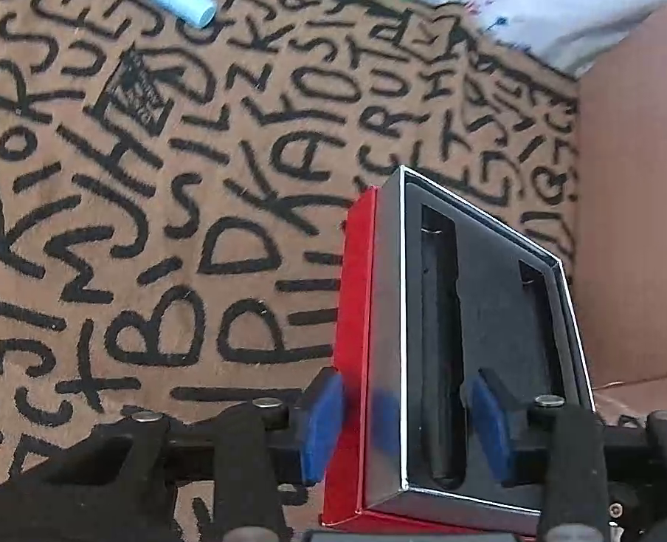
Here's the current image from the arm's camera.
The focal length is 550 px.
At which pixel can you see a red pen box, and how far away, in inches?
(463, 339), 5.9 inches
Find a cardboard box and give the pixel.
(640, 221)
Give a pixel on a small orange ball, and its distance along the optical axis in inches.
This image doesn't seem to have a small orange ball in it.
Point to the lettered cloth, then give the depth in inches.
(50, 206), 9.1 inches
